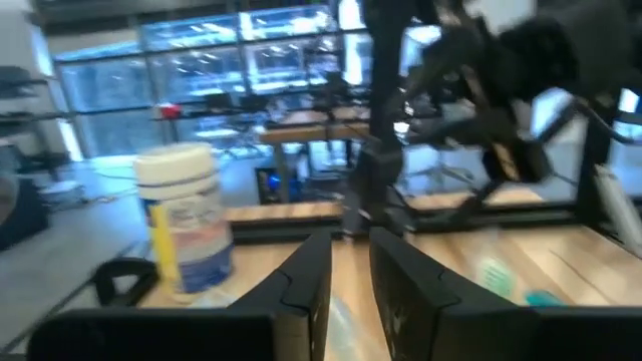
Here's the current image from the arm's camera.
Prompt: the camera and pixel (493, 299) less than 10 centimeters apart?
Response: Yep

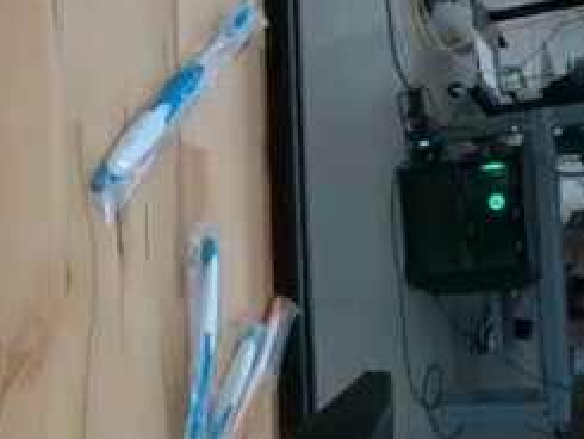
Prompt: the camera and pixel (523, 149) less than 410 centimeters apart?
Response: Yep

